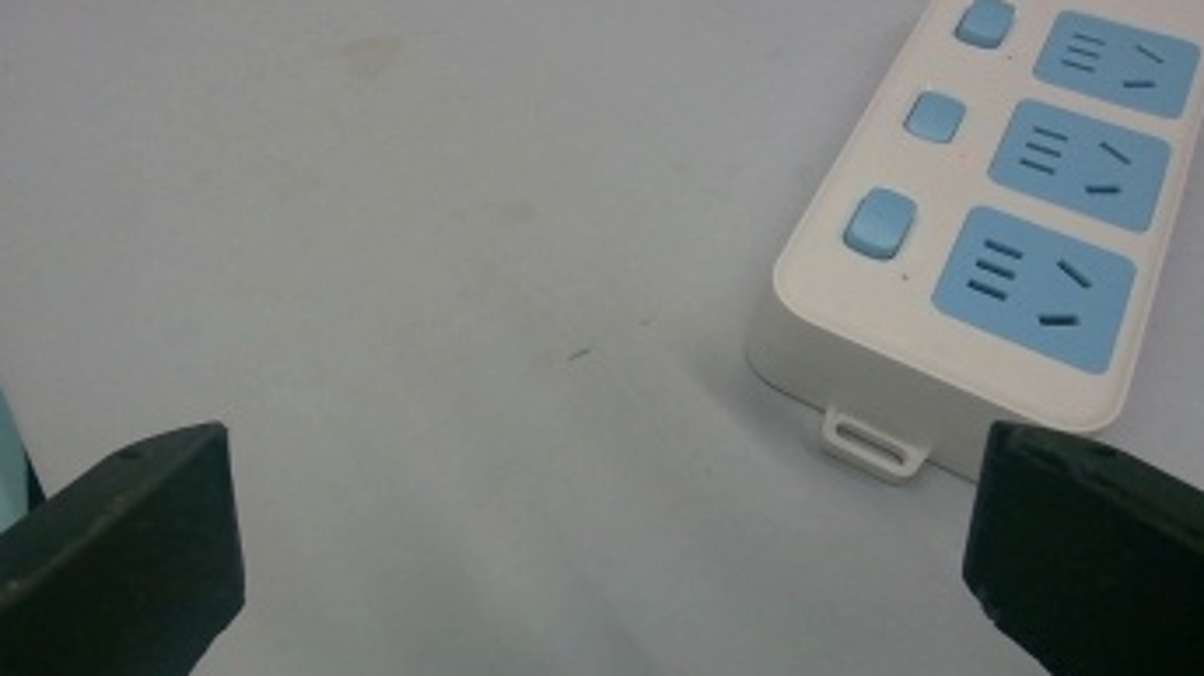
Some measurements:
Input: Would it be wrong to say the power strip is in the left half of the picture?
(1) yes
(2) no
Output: (1) yes
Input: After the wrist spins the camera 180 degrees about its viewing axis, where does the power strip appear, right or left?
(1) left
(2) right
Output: (1) left
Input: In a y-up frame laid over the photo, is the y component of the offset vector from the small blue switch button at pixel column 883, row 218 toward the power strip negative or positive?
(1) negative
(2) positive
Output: (1) negative
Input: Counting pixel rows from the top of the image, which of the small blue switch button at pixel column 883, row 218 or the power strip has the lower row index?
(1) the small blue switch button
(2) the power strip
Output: (1) the small blue switch button
